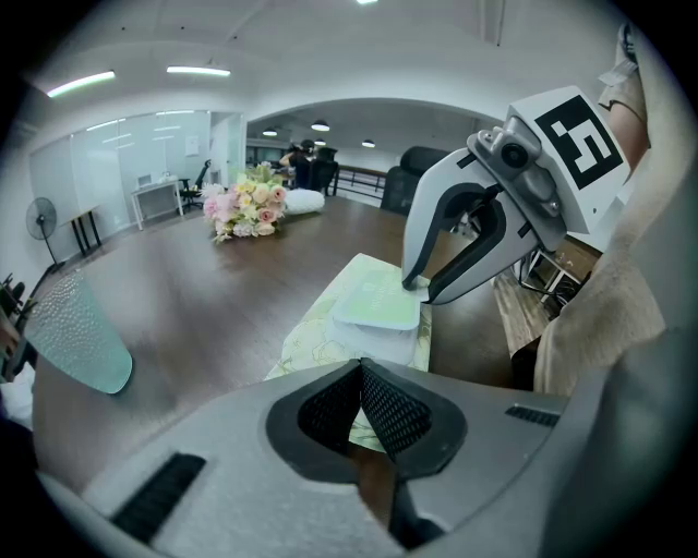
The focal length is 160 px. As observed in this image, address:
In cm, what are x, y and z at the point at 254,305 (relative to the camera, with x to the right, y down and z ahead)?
(-12.5, 3.3, 18.5)

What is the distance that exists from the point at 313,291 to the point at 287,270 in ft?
0.214

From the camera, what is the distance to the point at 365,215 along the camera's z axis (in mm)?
646

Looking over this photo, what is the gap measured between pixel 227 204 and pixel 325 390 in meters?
0.398

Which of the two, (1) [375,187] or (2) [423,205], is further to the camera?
(1) [375,187]

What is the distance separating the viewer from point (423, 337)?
12.5 centimetres

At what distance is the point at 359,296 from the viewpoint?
13.4cm

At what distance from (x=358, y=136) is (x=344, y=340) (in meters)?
4.853

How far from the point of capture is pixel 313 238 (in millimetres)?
372

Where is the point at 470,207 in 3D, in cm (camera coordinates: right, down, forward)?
(9.9, -6.2, 11.9)

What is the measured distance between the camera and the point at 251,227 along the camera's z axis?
0.320 m

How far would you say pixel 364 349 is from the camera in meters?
0.106

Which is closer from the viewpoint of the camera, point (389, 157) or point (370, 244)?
point (370, 244)

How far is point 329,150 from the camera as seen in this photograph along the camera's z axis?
1758mm

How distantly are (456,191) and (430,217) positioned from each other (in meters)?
0.028

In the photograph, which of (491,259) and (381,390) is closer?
(381,390)

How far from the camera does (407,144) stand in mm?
3105

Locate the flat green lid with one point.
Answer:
[376,307]
